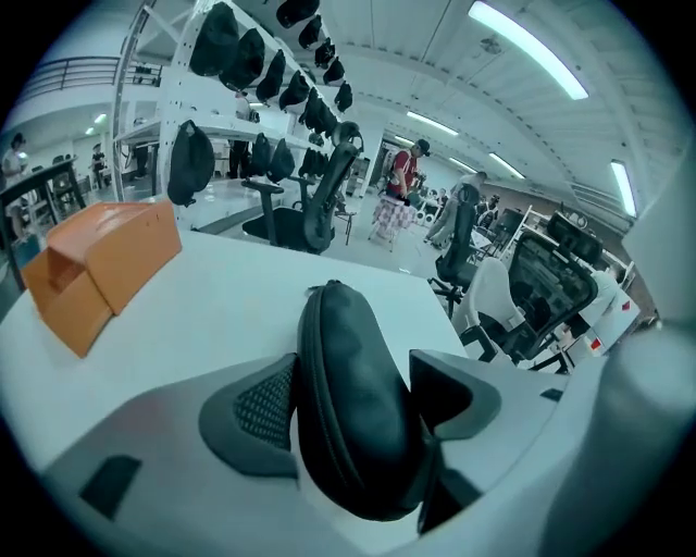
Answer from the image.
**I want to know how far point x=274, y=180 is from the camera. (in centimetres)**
88.0

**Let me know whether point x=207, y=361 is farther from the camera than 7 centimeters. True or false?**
true

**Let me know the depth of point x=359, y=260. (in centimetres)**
185.6

